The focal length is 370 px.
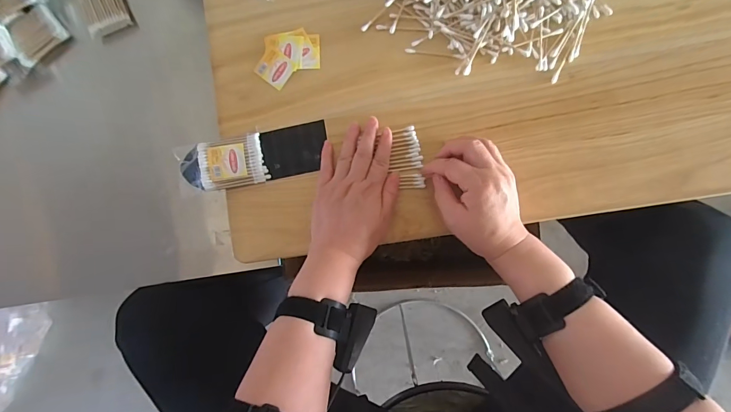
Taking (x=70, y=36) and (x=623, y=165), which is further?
(x=70, y=36)

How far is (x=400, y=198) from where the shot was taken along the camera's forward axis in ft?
1.428

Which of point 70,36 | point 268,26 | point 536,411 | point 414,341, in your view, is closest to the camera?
point 536,411

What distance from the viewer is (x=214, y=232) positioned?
50.5cm

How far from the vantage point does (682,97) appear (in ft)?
1.384

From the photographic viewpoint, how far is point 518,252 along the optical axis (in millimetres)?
367

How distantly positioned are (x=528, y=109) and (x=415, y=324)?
25.05 inches

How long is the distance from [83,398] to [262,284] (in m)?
0.791

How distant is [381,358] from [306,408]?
658 mm

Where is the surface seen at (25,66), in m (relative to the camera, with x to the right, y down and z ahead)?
(-0.478, -0.196, 0.514)

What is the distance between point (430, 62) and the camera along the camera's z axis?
0.442 metres

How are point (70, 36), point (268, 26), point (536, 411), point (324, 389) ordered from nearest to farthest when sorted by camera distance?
1. point (324, 389)
2. point (536, 411)
3. point (268, 26)
4. point (70, 36)

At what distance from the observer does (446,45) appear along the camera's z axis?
1.435ft

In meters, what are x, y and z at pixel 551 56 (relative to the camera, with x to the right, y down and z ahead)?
(0.219, -0.175, 0.430)

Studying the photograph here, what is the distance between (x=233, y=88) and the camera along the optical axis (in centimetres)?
45.7

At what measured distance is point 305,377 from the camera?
12.58 inches

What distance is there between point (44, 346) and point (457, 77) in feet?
3.907

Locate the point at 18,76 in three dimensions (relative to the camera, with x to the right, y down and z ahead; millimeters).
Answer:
(-512, -190, 539)

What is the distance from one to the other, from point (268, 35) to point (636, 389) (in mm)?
524

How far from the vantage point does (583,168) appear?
0.424 m

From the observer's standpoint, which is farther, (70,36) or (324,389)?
(70,36)

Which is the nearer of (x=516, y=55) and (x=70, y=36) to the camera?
(x=516, y=55)

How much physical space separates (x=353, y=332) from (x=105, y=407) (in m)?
1.010
